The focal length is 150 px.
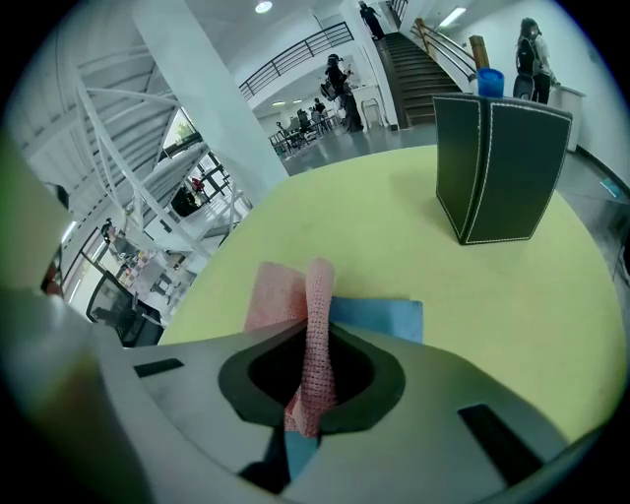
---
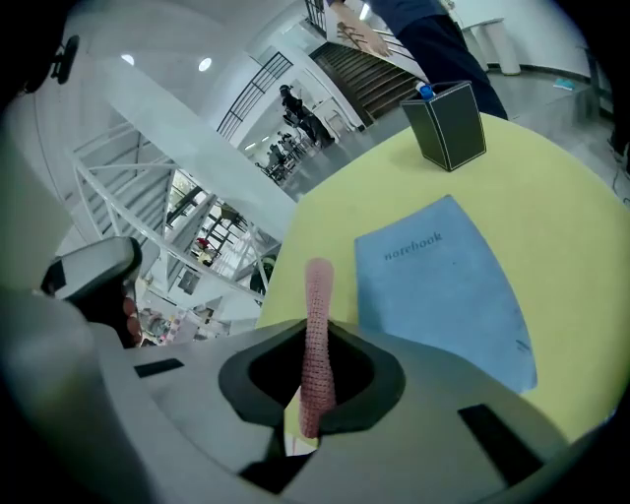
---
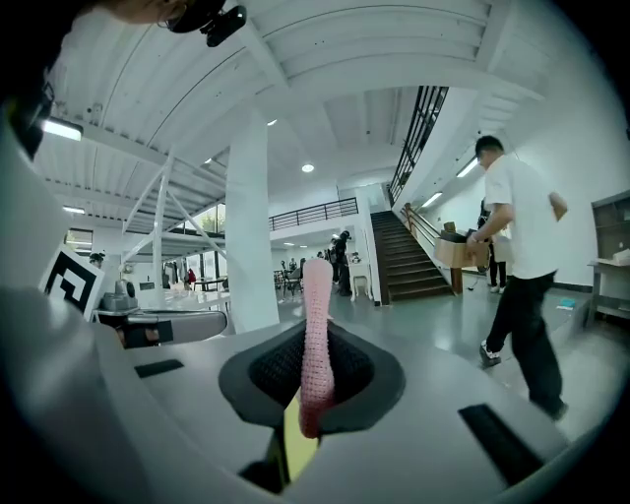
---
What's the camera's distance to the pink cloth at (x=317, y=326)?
0.091 m
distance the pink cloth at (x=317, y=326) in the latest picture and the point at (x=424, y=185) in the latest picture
4.205 m
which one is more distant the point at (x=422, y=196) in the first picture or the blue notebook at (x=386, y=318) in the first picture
The point at (x=422, y=196) in the first picture
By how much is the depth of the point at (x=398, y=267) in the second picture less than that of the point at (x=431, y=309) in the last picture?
1.557 m
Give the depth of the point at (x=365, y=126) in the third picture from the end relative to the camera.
2.089 m
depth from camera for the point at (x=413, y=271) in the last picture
2.724 m
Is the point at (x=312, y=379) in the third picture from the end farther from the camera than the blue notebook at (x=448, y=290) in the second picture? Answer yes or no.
No
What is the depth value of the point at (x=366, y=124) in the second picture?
1.775 m
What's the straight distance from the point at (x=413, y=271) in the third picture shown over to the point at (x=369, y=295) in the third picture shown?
1.032 m
